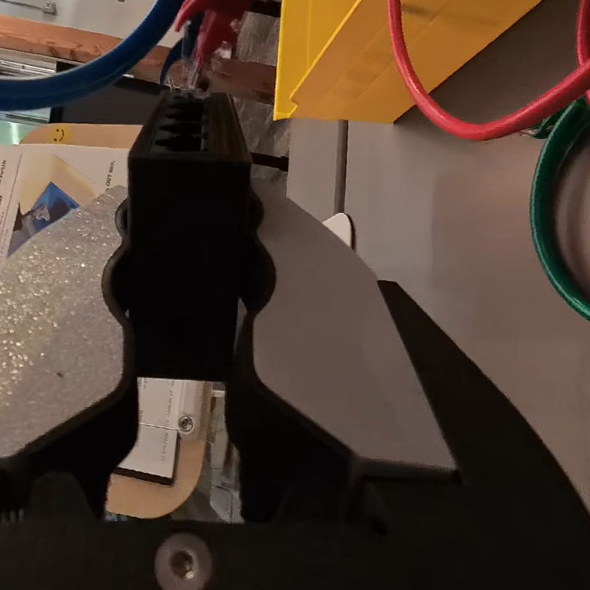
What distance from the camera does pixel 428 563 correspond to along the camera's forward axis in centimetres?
5.9

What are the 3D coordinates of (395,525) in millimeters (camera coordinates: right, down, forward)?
(10, 26, 65)

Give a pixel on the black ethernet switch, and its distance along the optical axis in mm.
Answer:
(187, 244), 96 mm

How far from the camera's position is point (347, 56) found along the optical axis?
0.321 m

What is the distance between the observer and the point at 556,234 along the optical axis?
278mm

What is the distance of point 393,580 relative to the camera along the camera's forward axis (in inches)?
2.24

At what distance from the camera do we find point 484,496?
0.071m

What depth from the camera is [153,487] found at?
1.312 feet

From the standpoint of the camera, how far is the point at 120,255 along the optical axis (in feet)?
0.305

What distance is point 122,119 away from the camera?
3.057 ft
